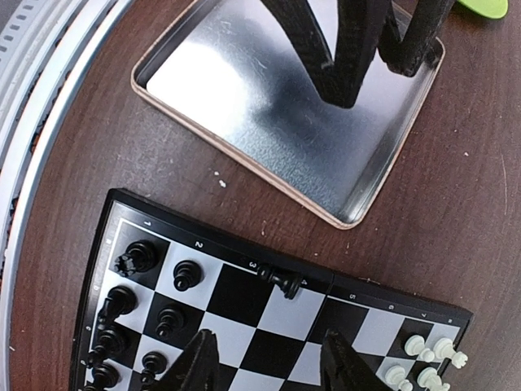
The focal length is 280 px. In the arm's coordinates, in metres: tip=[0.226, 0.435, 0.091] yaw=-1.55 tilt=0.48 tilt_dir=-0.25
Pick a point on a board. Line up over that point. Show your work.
Board: pixel (270, 334)
Going straight down, the gripper lands at: (255, 295)
Offset right in the image: about 0.008 m
Offset up in the image: about -0.026 m
Image right, in the arm's axes = (cos(yaw), sin(yaw)) = (cos(-1.55), sin(-1.55)) = (0.021, -1.000)
Image up, in the arm's axes = (-sin(yaw), cos(yaw)) = (1.000, 0.021)
Move = offset right * image right + offset up * image up = 0.008 * (0.021, -1.000) + (-0.026) * (1.000, 0.021) = (-0.026, -0.009) m
Goal = tip + move = (0.226, 0.435) + (-0.026, -0.009) = (0.200, 0.426) m
Length of the move = sqrt((-0.026)^2 + (-0.009)^2) = 0.028 m
Lined up before the move (within 0.02 m)? 0.028 >= 0.02, so no
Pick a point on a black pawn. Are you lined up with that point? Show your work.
Black pawn: pixel (187, 272)
Going straight down, the gripper lands at: (255, 295)
Offset right in the image: about -0.036 m
Offset up in the image: about 0.016 m
Image right, in the arm's axes = (cos(yaw), sin(yaw)) = (cos(-1.55), sin(-1.55)) = (0.021, -1.000)
Image up, in the arm's axes = (-sin(yaw), cos(yaw)) = (1.000, 0.021)
Move = offset right * image right + offset up * image up = -0.036 * (0.021, -1.000) + 0.016 * (1.000, 0.021) = (0.015, 0.036) m
Goal = tip + move = (0.226, 0.435) + (0.015, 0.036) = (0.241, 0.471) m
Length of the move = sqrt(0.015^2 + 0.036^2) = 0.039 m
Lined up (within 0.02 m)? 0.039 >= 0.02, so no
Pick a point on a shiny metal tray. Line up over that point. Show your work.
Shiny metal tray: pixel (225, 72)
Going straight down, the gripper lands at: (255, 295)
Offset right in the image: about -0.015 m
Offset up in the image: about 0.135 m
Image right, in the arm's axes = (cos(yaw), sin(yaw)) = (cos(-1.55), sin(-1.55)) = (0.021, -1.000)
Image up, in the arm's axes = (-sin(yaw), cos(yaw)) = (1.000, 0.021)
Move = offset right * image right + offset up * image up = -0.015 * (0.021, -1.000) + 0.135 * (1.000, 0.021) = (0.135, 0.018) m
Goal = tip + move = (0.226, 0.435) + (0.135, 0.018) = (0.361, 0.453) m
Length of the move = sqrt(0.135^2 + 0.018^2) = 0.136 m
Lined up before the move (within 0.02 m)? 0.136 >= 0.02, so no
